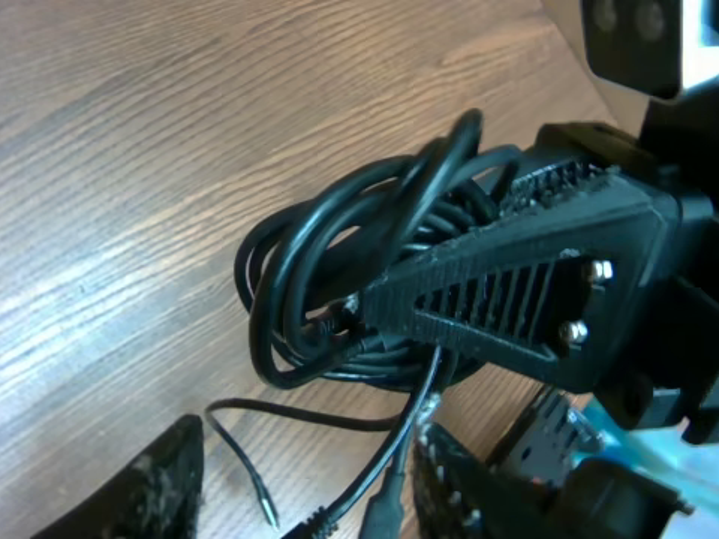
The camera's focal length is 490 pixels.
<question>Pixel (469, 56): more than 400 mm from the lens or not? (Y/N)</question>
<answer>Y.</answer>
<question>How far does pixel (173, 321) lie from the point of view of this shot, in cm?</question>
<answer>Pixel (173, 321) sits about 37.4 cm away.</answer>
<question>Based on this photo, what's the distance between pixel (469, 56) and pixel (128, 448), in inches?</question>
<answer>approx 22.6 in</answer>
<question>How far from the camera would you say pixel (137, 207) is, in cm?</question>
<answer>About 37.9 cm.</answer>
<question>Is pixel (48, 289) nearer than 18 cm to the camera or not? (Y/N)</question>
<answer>N.</answer>
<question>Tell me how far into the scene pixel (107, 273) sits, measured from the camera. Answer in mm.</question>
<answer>The camera is 357 mm from pixel (107, 273).</answer>
